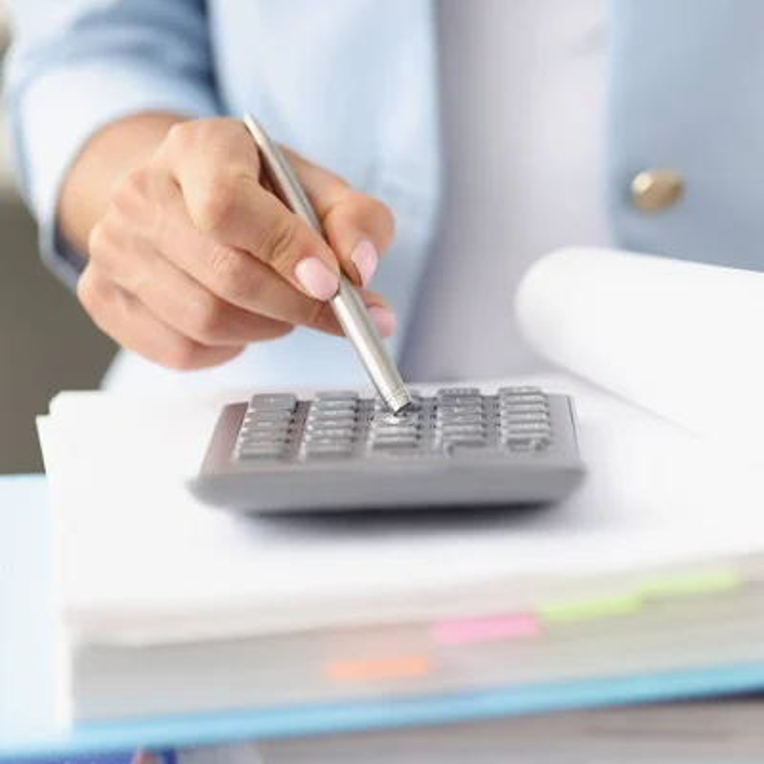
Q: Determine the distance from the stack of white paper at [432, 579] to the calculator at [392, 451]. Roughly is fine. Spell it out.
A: Sixty-five millimetres.
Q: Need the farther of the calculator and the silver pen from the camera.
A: The silver pen.
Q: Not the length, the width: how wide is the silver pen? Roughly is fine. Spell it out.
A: Eight millimetres.
